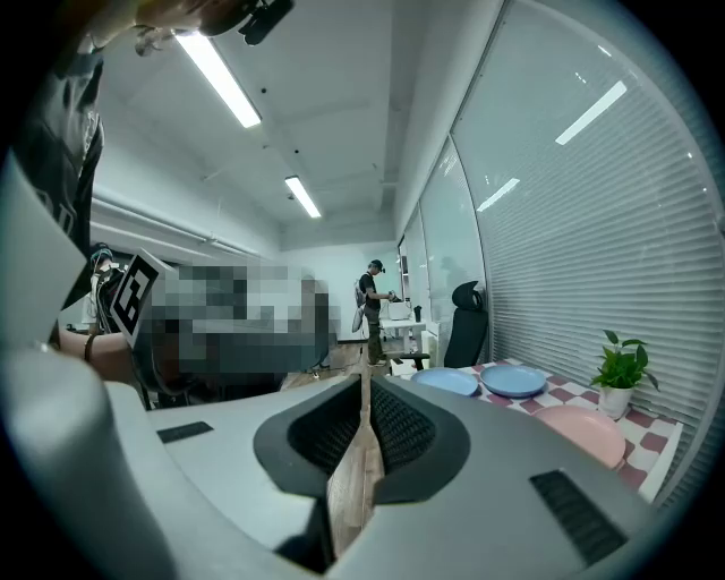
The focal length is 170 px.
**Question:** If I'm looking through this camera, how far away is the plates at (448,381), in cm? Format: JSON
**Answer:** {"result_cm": 60.7}

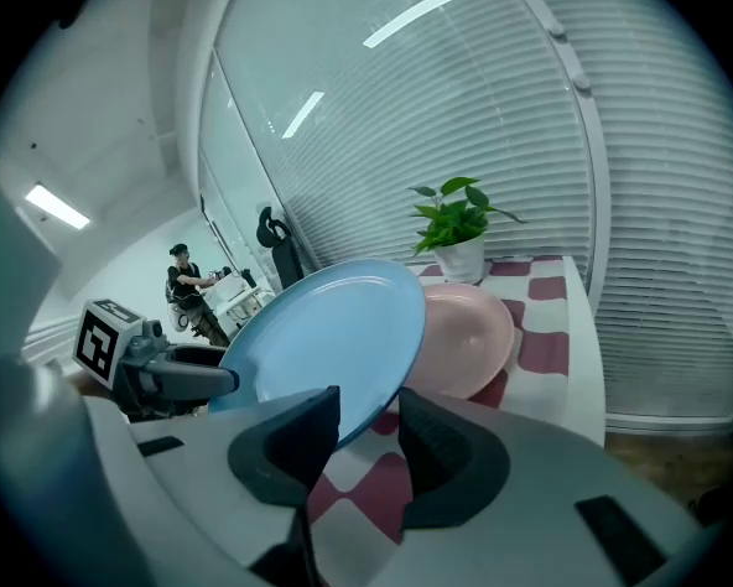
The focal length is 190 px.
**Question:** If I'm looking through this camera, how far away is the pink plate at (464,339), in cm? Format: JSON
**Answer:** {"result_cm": 23.0}

